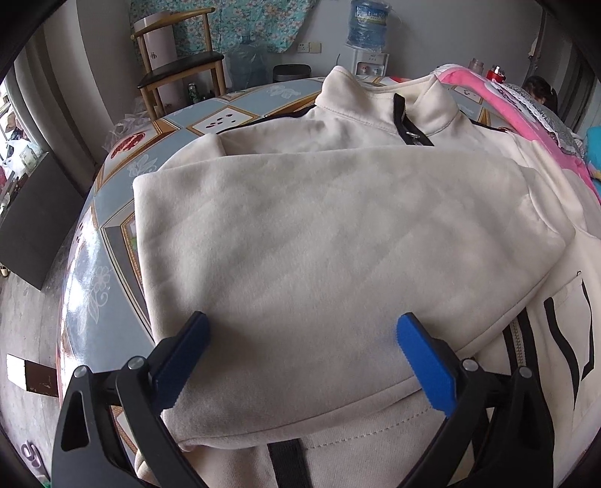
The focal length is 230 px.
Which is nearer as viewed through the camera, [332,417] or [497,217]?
[332,417]

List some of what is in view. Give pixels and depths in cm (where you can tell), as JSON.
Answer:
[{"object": "person", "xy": [541, 91]}, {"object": "water dispenser", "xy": [366, 41]}, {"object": "large water bottle", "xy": [246, 64]}, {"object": "patterned table", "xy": [94, 262]}, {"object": "cream zip jacket", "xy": [338, 244], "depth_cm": 12.4}, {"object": "wooden chair", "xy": [180, 71], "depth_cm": 65.7}]

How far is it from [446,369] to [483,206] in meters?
0.147

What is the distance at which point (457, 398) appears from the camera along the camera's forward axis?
0.052 metres

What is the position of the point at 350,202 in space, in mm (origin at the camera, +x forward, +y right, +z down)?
(139, 31, -31)

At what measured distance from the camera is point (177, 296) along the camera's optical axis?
110 mm

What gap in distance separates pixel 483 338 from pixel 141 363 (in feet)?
0.547

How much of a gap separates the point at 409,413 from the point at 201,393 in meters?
0.100

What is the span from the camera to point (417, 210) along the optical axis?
137 millimetres

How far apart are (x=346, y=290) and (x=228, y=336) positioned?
0.062 metres

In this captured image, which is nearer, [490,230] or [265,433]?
[265,433]

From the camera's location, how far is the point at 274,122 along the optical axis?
0.637ft

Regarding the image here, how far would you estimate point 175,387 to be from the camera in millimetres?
68

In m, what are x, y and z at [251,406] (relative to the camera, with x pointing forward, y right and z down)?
(0.086, -0.022, 0.069)

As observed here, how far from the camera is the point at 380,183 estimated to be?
148 mm

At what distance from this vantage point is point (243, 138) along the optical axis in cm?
18.2

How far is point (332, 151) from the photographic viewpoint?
163mm
